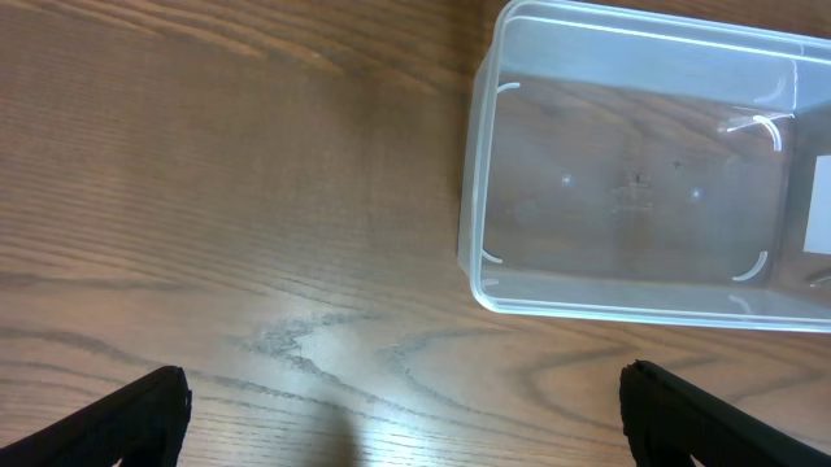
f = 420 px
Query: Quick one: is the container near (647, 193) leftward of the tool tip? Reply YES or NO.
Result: NO
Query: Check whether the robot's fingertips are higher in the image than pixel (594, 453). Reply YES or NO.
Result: YES.
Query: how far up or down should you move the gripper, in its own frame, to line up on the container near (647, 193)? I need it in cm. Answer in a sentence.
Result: The up/down move of the end effector in its own frame that lines it up with the container near (647, 193) is 5.5 centimeters down.
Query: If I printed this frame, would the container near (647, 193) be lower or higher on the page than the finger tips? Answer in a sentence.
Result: In the frame, the container near (647, 193) appears higher than the finger tips.
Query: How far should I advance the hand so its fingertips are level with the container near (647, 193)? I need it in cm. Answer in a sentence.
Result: The fingertips would come level with the container near (647, 193) after a forward move of 26.8 centimeters.
